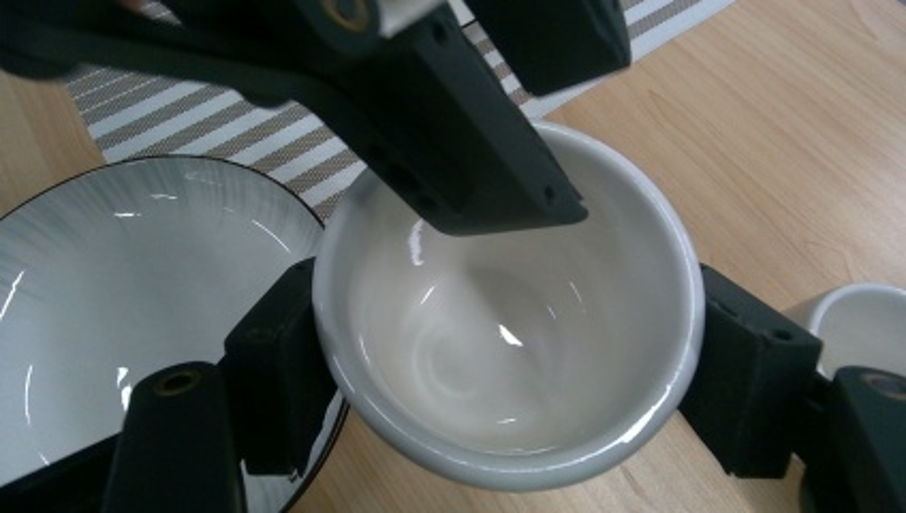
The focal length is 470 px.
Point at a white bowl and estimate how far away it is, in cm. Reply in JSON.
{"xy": [511, 340], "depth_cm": 9.2}
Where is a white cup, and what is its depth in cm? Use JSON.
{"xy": [853, 315], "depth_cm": 18.4}
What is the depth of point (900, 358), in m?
0.181
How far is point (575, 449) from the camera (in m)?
0.060
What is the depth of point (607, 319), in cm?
8.1
